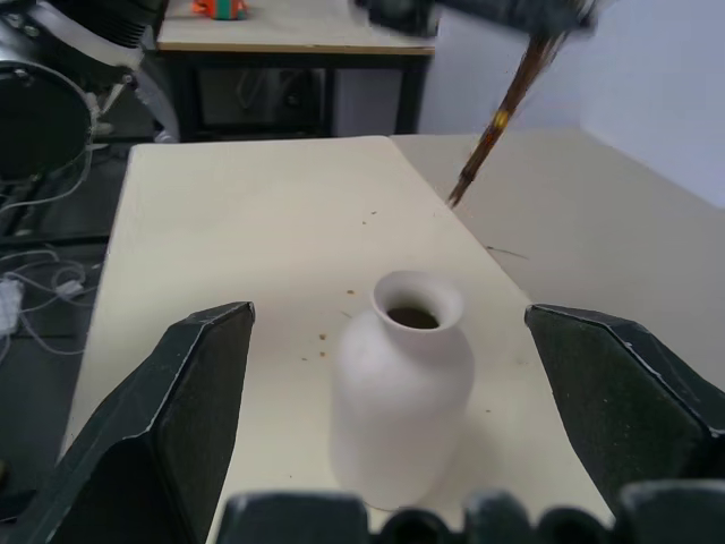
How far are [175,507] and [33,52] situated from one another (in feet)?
0.844

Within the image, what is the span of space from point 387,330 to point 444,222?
0.357 metres

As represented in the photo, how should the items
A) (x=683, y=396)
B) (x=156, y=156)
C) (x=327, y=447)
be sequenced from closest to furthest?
(x=683, y=396), (x=327, y=447), (x=156, y=156)

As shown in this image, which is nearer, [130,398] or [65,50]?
[130,398]

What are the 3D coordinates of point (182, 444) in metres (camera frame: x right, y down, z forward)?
(-0.025, 0.025, 0.063)

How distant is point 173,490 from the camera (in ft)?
0.201

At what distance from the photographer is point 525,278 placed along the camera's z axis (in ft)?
1.587

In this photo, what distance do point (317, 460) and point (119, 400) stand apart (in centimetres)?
25.4

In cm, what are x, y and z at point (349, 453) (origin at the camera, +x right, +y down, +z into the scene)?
(-0.4, 11.0, 26.9)

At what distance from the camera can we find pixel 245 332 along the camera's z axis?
0.098 metres

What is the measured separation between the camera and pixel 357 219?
0.545m

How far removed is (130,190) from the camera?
0.552 meters

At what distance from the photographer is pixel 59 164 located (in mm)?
256

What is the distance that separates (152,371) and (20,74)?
237 mm

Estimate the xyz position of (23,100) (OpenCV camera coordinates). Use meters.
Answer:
(-0.172, -0.088, 0.228)

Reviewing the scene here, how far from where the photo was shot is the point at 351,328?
9.86 inches

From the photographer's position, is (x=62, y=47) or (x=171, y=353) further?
(x=62, y=47)

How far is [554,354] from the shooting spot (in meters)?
0.092

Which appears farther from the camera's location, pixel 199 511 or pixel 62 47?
pixel 62 47

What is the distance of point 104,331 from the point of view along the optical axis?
366 millimetres

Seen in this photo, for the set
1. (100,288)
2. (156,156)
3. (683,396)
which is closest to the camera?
(683,396)

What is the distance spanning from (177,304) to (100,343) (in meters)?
0.070

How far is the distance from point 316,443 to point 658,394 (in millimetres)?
266
